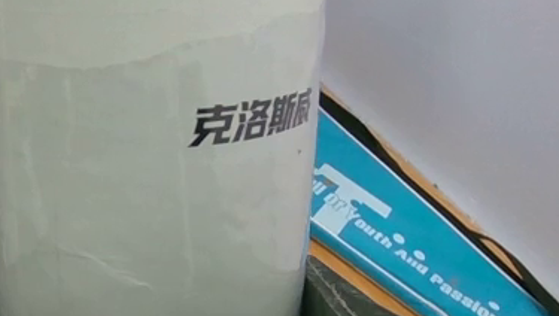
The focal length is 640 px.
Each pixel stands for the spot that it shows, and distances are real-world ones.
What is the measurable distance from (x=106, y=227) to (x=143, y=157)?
1.2 cm

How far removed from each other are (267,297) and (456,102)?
0.711m

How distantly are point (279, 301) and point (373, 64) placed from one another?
2.469ft

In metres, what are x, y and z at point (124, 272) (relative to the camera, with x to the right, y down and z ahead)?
(-0.023, 0.017, 0.091)

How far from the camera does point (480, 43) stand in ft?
2.470

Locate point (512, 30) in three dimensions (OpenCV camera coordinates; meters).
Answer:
(0.233, -0.130, 0.730)

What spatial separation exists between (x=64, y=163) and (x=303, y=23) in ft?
0.131

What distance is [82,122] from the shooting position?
84 mm

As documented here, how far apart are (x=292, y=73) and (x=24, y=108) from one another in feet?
0.128

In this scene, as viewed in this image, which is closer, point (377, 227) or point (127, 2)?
point (127, 2)

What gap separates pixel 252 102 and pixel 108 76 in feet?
0.068

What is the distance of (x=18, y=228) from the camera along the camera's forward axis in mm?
92

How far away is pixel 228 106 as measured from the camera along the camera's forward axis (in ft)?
0.293

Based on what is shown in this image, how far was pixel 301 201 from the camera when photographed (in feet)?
0.354

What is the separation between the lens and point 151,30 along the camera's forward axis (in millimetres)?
82

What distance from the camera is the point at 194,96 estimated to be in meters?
0.087

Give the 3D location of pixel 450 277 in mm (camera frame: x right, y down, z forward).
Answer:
(156, 114, 640)

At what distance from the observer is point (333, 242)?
0.614 m

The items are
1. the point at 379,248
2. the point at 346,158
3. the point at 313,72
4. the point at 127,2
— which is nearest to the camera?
the point at 127,2

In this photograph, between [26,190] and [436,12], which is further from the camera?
[436,12]

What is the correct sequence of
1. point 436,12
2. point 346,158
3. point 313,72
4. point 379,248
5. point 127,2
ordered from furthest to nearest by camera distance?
point 436,12, point 346,158, point 379,248, point 313,72, point 127,2

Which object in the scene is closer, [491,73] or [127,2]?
[127,2]

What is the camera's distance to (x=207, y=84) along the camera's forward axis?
0.087 meters
